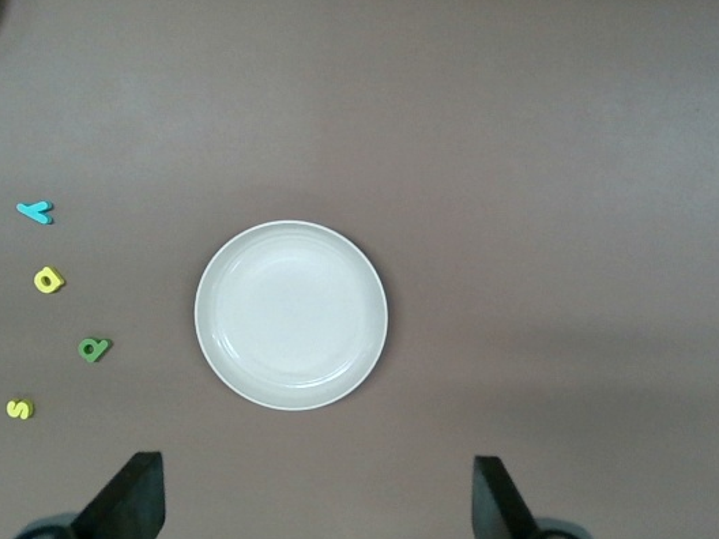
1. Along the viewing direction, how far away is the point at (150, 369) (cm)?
Looks like 57.8 centimeters.
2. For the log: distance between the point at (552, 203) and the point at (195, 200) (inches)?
About 14.6 inches.
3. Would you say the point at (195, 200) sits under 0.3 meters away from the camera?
No
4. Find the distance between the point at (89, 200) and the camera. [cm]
It's about 55.5 centimeters away.
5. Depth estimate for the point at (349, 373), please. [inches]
About 22.0 inches from the camera.
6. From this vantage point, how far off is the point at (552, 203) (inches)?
Maybe 21.4 inches.
